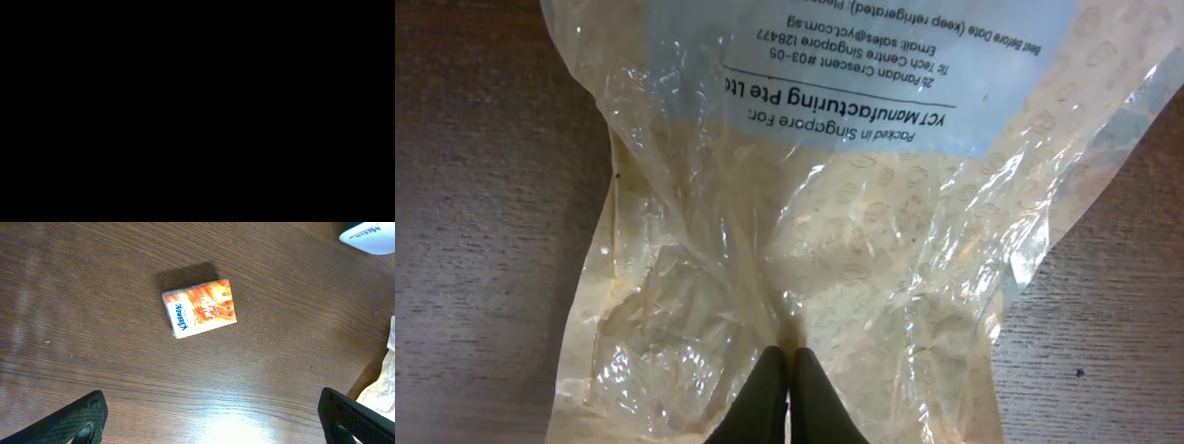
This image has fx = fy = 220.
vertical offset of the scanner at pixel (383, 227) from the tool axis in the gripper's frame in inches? up 2.5
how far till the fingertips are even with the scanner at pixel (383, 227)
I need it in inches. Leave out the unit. 8.5
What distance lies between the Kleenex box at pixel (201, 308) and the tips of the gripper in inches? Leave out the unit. 6.1
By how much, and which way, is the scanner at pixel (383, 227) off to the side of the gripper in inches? right 8.1
